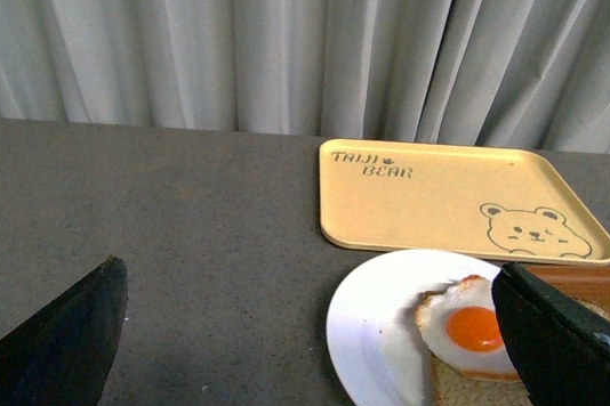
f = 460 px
forward distance from the jaw tips along the approach axis to the plate seen at column 370, row 338 (centimeters): 18
sideways alignment to the plate seen at column 370, row 338 (centimeters): right: 8
Image up/down needed from the gripper's centerline for the plate seen at column 370, row 338: down
